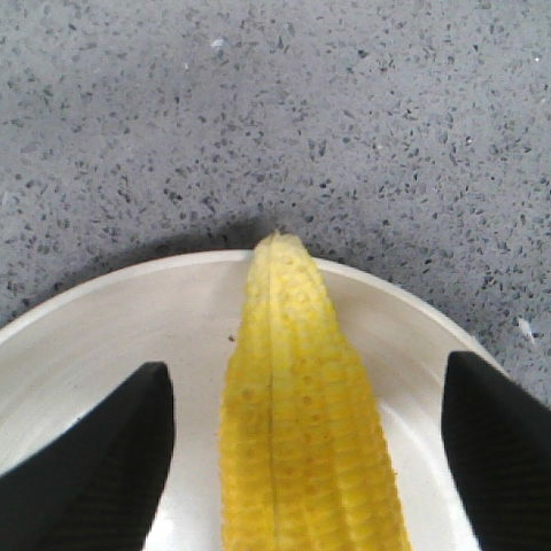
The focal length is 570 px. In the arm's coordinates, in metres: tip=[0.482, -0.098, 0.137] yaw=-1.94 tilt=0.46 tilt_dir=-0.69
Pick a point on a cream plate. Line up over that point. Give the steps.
Cream plate: pixel (25, 385)
Where the gripper would land: (303, 391)
Gap right in the picture: about -0.070 m
Gap up in the picture: about -0.006 m
Picture right, in the arm's axes = (cos(yaw), sin(yaw)) = (cos(-1.94), sin(-1.94)) = (-0.361, -0.933)
Picture up, in the arm's axes = (-sin(yaw), cos(yaw)) = (0.933, -0.361)
Move = gap right * picture right + gap up * picture up = -0.070 * (-0.361, -0.933) + (-0.006) * (0.933, -0.361) = (0.020, 0.067) m
Target = tip + move = (0.482, -0.098) + (0.020, 0.067) = (0.502, -0.031) m
Length of the move = sqrt(0.020^2 + 0.067^2) = 0.070 m
Already lined up (within 0.02 m)? 0.070 >= 0.02, so no
